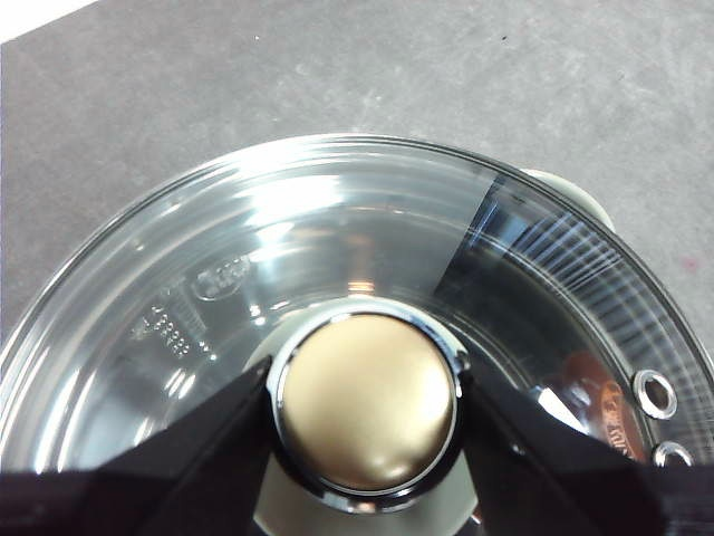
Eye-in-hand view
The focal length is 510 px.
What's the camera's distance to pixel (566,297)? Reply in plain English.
The depth of pixel (566,297) is 193 millimeters.
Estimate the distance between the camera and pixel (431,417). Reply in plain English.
The distance between the camera and pixel (431,417) comes out to 106 millimeters.
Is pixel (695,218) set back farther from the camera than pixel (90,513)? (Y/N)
Y.
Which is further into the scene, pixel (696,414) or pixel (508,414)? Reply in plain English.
Between pixel (696,414) and pixel (508,414), the object deeper in the scene is pixel (696,414).
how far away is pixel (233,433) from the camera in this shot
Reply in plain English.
In camera coordinates, pixel (233,433) has a depth of 102 millimeters.
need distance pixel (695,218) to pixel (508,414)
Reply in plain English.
distance from pixel (695,218) to pixel (508,414) is roughly 369 millimeters
